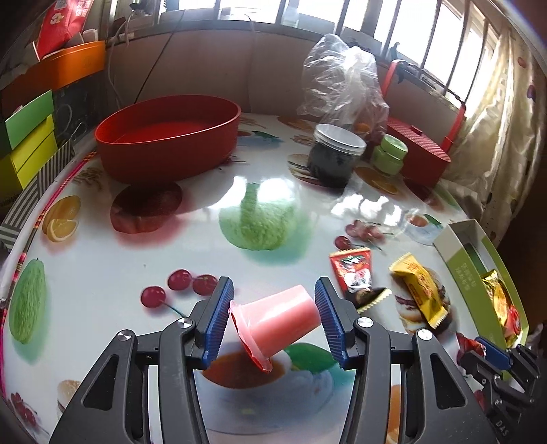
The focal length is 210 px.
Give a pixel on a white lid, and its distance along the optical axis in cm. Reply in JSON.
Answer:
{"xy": [341, 138], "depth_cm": 23.8}

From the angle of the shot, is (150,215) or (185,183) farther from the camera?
(185,183)

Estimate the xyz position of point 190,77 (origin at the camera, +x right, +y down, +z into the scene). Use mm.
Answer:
(-179, -334, 348)

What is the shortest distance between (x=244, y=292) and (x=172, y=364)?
3.87 inches

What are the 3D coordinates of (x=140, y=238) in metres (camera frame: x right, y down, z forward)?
(-0.117, 0.008, 0.161)

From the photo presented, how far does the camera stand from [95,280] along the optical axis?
0.408 feet

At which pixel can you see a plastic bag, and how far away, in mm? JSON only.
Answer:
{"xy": [342, 81], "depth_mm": 266}

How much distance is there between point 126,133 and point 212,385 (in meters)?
0.373

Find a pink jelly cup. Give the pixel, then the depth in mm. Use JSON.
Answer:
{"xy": [277, 323], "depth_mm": 101}

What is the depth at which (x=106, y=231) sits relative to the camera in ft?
0.512

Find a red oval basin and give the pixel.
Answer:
(169, 135)

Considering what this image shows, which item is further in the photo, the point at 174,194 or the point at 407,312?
the point at 174,194

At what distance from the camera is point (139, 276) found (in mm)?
139

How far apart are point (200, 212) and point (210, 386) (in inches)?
5.95

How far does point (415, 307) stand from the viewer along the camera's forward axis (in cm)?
16.0

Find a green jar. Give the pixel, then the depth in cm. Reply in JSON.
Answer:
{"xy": [391, 153], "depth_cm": 29.3}

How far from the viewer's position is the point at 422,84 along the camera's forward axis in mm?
380

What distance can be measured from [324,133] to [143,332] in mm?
274

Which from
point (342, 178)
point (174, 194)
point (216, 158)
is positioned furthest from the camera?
point (342, 178)

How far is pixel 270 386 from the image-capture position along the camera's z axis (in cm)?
10.7

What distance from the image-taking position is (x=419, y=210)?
275 mm

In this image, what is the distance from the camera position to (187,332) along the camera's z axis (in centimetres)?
7.0
